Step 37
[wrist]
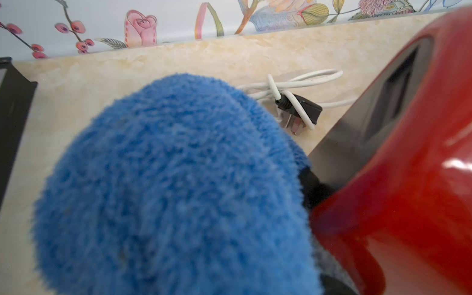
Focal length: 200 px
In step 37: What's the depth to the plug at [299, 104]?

8.2 inches.

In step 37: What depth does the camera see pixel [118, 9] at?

11.0 inches.

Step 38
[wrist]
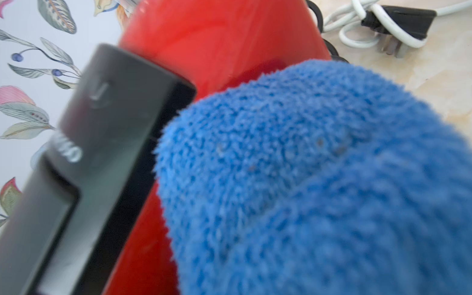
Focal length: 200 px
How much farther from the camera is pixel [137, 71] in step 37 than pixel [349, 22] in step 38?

3.5 inches.

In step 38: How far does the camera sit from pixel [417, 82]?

6.9 inches.

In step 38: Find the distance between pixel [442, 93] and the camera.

6.5 inches.

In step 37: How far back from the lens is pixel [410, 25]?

14.5 inches.

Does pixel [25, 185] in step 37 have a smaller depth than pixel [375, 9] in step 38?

Nope.

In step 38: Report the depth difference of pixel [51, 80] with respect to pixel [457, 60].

8.1 inches.

